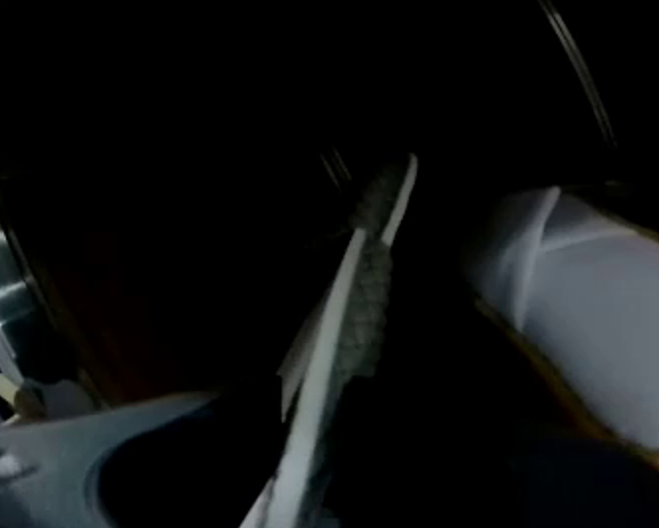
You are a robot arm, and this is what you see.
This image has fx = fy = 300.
Taking the point at (x=562, y=352) as the reference, how far behind it is the point at (x=505, y=308) in depth?
1. 21 millimeters 2. 153 millimeters 3. 79 millimeters 4. 41 millimeters
Answer:
4. 41 millimeters
Between the point at (x=566, y=205) and the point at (x=505, y=308), what's the distance?
1. 49 millimeters 2. 172 millimeters 3. 114 millimeters 4. 75 millimeters
Answer:
4. 75 millimeters
Need the farther of the point at (x=562, y=274) and the point at (x=566, y=205) from the camera.
1. the point at (x=566, y=205) 2. the point at (x=562, y=274)
Answer:
1. the point at (x=566, y=205)
From this vantage point, how far off is the point at (x=501, y=292)?
1. 65 millimeters 2. 99 millimeters 3. 230 millimeters 4. 150 millimeters
Answer:
4. 150 millimeters
Say the depth of the point at (x=501, y=247).
1. 112 millimeters 2. 163 millimeters
Answer:
2. 163 millimeters
I want to know how far the point at (x=521, y=324) is from the camera.
1. 17 millimeters 2. 34 millimeters 3. 66 millimeters 4. 131 millimeters
Answer:
4. 131 millimeters
Estimate, in the real 3D scene, the distance from the point at (x=501, y=247) to the point at (x=501, y=292).
1. 51 millimeters 2. 90 millimeters 3. 158 millimeters 4. 29 millimeters
Answer:
4. 29 millimeters
